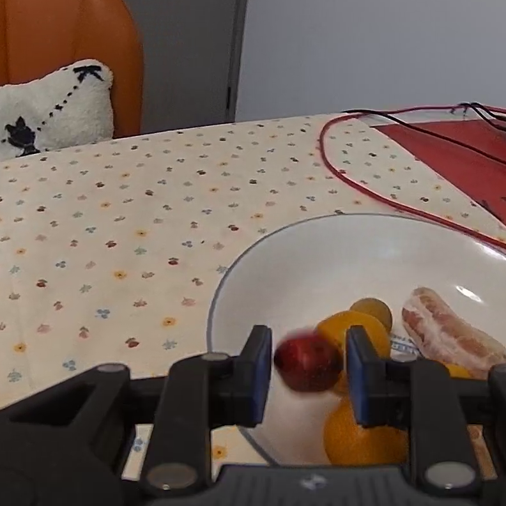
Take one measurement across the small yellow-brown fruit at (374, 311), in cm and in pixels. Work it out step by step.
Physical span ≈ 2.3 cm
Edge pixels: (357, 300), (392, 323)
Apparent span = √((392 − 357)² + (323 − 300)²) = 42 px
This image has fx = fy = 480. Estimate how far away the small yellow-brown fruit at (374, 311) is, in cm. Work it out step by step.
Depth = focal length × physical span ÷ apparent span = 480 × 2.3 ÷ 42 = 26.3 cm
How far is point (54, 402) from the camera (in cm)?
7.9
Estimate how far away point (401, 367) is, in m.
0.107
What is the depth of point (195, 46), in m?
1.797
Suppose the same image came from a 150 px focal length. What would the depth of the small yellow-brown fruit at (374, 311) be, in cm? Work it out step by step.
Depth = focal length × physical span ÷ apparent span = 150 × 2.3 ÷ 42 = 8.2 cm
